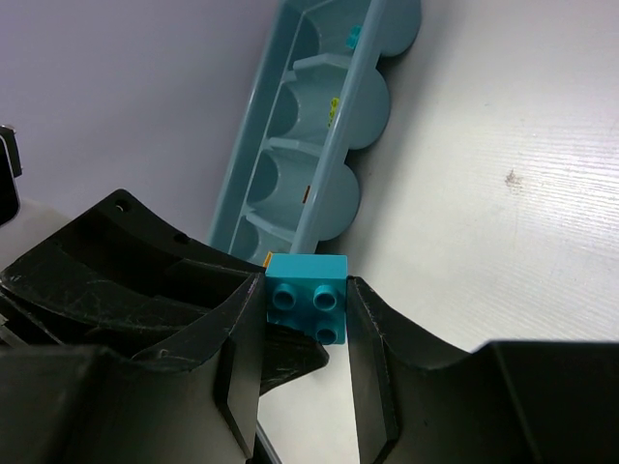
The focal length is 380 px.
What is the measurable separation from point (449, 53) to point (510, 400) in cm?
47.5

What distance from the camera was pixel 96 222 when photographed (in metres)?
0.18

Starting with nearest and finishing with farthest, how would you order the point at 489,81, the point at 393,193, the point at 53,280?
the point at 53,280
the point at 489,81
the point at 393,193

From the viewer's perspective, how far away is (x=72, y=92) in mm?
584

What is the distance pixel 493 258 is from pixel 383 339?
0.29 m

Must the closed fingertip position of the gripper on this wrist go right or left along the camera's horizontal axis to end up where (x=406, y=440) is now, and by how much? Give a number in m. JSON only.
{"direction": "right", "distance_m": 0.017}

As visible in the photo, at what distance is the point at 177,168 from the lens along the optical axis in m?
0.69

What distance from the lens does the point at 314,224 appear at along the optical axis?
0.43 m

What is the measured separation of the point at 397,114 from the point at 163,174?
1.400 feet

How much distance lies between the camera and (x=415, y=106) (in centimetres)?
45.7

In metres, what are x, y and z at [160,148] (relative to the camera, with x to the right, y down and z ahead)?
(-0.258, -0.145, 0.669)

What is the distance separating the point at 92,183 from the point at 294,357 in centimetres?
61.4

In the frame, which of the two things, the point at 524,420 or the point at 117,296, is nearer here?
the point at 524,420

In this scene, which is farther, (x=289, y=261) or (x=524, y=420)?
(x=289, y=261)

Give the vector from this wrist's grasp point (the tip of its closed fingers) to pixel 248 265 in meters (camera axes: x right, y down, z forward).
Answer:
(-0.028, -0.004, 0.031)

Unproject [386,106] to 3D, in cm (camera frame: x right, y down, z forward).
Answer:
(10.1, -15.6, 47.8)

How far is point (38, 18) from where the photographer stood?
21.29 inches

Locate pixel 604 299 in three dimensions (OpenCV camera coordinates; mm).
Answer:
(210, 48, 265)

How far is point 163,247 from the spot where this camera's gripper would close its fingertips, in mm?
73

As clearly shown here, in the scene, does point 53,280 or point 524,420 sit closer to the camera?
point 524,420

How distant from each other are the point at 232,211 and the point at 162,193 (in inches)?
5.44

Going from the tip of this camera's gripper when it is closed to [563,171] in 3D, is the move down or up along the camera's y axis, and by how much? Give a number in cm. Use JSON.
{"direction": "up", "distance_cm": 6.8}

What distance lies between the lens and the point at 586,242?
0.28m

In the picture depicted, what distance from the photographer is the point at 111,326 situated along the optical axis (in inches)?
5.49

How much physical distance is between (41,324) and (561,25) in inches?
17.04

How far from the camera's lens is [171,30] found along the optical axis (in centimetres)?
62.4

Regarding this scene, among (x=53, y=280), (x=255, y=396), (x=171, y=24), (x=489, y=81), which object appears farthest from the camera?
(x=171, y=24)
